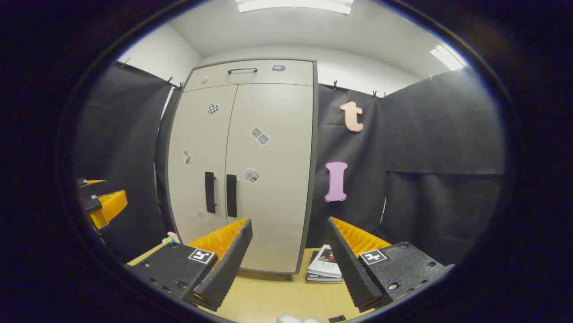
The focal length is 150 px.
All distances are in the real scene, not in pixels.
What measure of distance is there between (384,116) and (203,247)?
4.542 ft

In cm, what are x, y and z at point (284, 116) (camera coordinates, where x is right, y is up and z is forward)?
(-0.8, 15.2, 41.5)

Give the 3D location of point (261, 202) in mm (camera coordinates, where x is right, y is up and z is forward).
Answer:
(-74, -139, 413)

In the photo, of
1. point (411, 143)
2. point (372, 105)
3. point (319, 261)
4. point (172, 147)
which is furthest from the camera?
point (372, 105)

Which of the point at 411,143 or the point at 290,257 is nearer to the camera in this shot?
the point at 290,257

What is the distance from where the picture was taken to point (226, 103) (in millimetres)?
420

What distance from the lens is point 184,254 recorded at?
5.6 cm

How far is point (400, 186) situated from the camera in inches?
31.91

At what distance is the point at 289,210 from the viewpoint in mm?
413

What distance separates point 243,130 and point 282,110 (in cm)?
13.9

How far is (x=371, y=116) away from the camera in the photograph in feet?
3.248

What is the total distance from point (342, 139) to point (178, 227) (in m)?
1.147

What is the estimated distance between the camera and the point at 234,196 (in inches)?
15.09

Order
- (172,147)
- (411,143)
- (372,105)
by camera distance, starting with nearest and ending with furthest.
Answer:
(172,147) → (411,143) → (372,105)

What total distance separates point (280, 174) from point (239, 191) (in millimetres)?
140

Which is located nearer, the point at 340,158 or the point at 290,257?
the point at 290,257

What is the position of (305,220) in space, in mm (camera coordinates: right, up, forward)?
(58, -207, 414)

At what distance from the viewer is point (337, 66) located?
104.8 cm

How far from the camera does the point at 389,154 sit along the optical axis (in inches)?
36.74

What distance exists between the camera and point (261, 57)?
434mm

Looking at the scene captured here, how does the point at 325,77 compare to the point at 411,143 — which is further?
the point at 325,77

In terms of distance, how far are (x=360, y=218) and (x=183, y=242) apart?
1200 millimetres

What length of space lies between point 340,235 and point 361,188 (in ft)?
3.376
